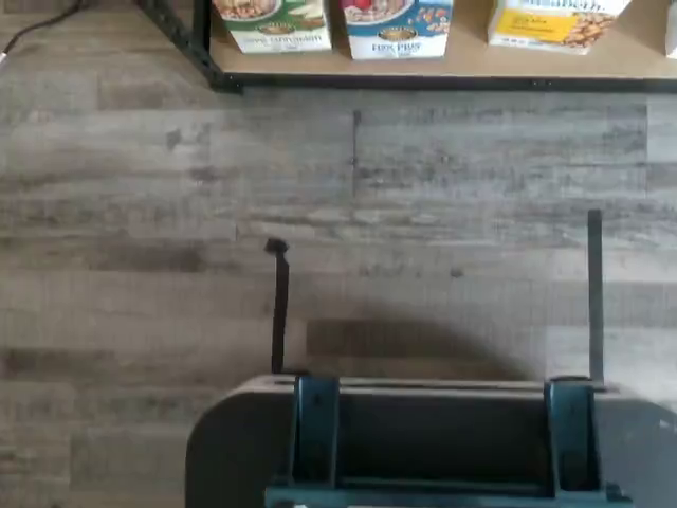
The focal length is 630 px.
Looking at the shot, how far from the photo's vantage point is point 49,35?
100.6 cm

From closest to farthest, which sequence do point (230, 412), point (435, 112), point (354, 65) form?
point (230, 412), point (354, 65), point (435, 112)

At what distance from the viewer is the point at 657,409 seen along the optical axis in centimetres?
60.7

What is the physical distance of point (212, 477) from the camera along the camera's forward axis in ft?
2.11

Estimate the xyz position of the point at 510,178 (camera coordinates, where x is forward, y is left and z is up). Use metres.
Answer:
(0.933, -0.238, 0.127)

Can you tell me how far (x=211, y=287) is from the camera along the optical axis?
3.202ft

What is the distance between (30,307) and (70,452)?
0.23 m

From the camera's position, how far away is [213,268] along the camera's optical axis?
3.202ft

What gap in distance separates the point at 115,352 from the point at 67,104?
39.4 centimetres

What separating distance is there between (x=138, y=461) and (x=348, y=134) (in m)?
0.59

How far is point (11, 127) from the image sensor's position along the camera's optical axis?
39.75 inches

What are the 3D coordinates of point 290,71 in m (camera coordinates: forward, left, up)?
(0.889, 0.080, 0.270)

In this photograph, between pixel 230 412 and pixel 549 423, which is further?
pixel 230 412

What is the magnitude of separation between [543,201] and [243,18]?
0.48 metres

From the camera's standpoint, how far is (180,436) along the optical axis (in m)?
0.98

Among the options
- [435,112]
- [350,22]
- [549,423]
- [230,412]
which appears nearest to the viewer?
[549,423]

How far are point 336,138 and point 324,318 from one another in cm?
27.2

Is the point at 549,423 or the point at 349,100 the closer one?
the point at 549,423

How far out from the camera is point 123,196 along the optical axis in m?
0.99

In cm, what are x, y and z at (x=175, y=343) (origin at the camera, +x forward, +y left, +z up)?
(98.0, 26.5, -11.9)

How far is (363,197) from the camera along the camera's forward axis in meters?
0.95

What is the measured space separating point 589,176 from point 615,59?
161mm
